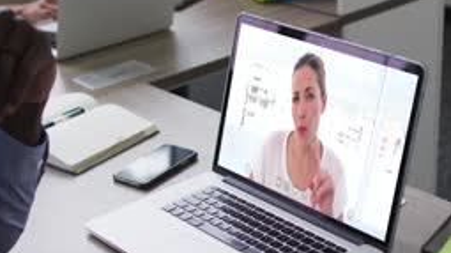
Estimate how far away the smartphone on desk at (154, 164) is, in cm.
151.0
